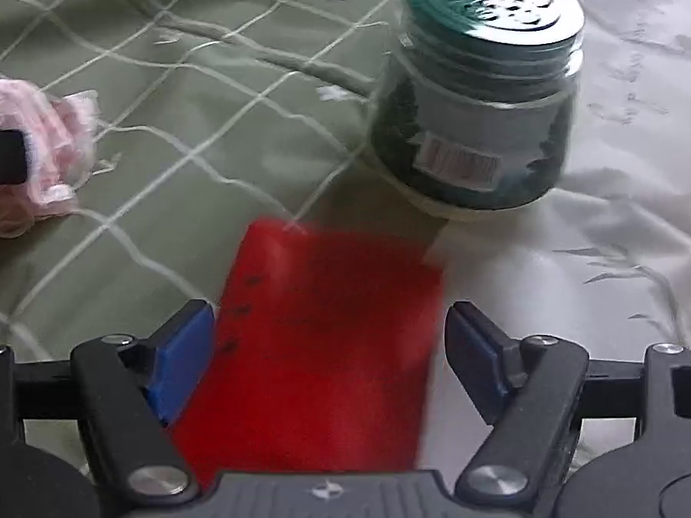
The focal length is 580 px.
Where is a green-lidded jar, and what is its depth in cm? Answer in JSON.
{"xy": [482, 111], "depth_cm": 18.6}
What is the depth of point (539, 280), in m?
0.20
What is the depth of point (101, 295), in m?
0.17
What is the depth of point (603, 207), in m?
0.23
